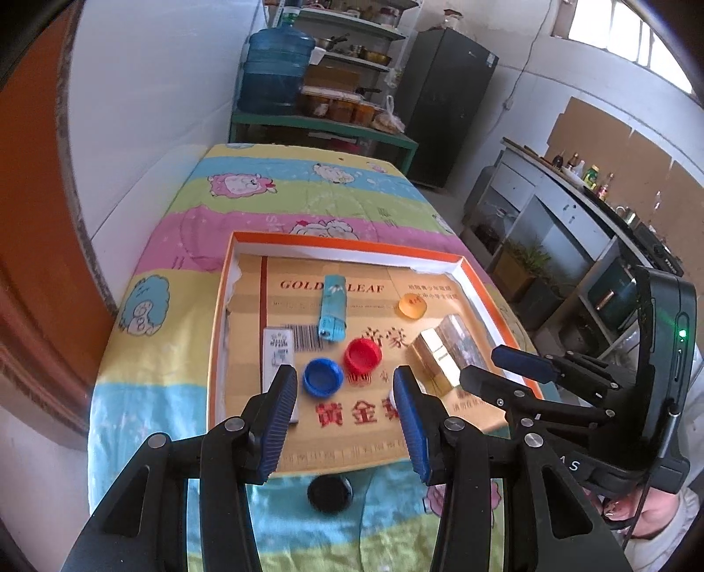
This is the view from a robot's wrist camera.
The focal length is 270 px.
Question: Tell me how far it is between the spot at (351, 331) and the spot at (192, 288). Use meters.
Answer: Estimated: 0.159 m.

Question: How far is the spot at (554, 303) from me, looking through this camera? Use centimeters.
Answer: The camera is 100.9 cm from the spot at (554, 303).

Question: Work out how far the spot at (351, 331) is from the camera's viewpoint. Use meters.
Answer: It's roughly 0.243 m from the lens.

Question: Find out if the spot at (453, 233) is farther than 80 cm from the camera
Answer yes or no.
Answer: No

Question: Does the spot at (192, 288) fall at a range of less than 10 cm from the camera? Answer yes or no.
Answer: No

